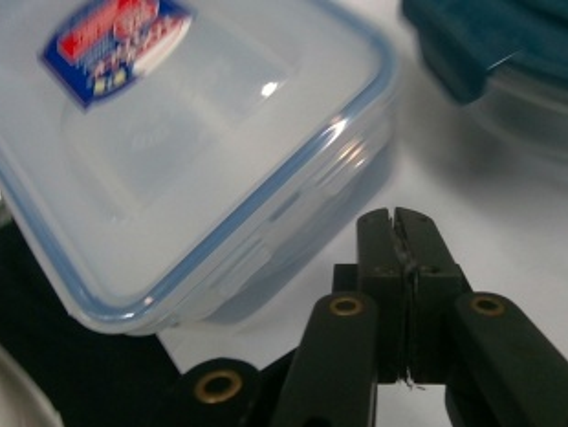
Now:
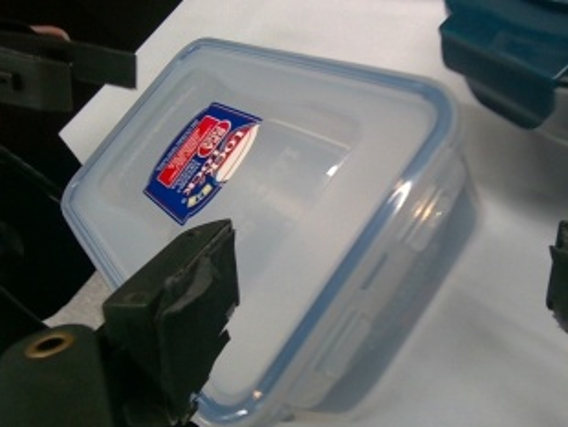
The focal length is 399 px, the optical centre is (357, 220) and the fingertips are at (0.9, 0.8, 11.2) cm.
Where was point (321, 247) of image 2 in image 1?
[239, 168]
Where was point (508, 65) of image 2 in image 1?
[451, 39]
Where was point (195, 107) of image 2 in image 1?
out of view
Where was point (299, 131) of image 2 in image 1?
[239, 38]
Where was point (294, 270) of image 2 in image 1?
[207, 186]
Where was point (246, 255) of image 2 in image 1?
[157, 160]
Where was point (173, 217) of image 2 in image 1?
[74, 100]
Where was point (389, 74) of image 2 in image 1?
[347, 9]
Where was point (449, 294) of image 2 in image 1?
[348, 237]
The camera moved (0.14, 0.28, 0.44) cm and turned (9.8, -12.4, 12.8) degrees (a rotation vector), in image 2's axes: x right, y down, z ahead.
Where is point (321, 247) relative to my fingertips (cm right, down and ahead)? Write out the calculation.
In image 1: (239, 168)
Lens distortion: small
With the camera's turn undone = (239, 168) rotated by (-9.8, 12.4, -12.8) degrees = (328, 254)
Disparity in x = 328 - 321 = 7 px, too small to triangulate
Estimated depth ≈ 11.6 cm
Right of the camera = (x - centre x) * depth / focal length = (321 - 357) * 11.6 / 399 = -1.0 cm
Down from the camera = (y - centre y) * depth / focal length = (247 - 220) * 11.6 / 399 = 0.8 cm
From the fingertips = (right, down, depth) - fingertips = (-1.0, 0.8, 11.6) - (0.9, 0.8, 11.2) = (-1.9, 0.0, 0.4) cm
Would the fingertips close on that exact spot? yes
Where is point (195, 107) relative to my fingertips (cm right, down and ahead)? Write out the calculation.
In image 1: out of view, so can't triangulate
Estimated depth ≈ 18.8 cm
Right of the camera = (x - centre x) * depth / focal length = (195 - 357) * 18.8 / 399 = -7.6 cm
Down from the camera = (y - centre y) * depth / focal length = (107 - 220) * 18.8 / 399 = -5.3 cm
From the fingertips = (right, down, depth) - fingertips = (-7.6, -5.3, 18.8) - (0.9, 0.8, 11.2) = (-8.5, -6.1, 7.6) cm
Would the fingertips close on that exact spot? no
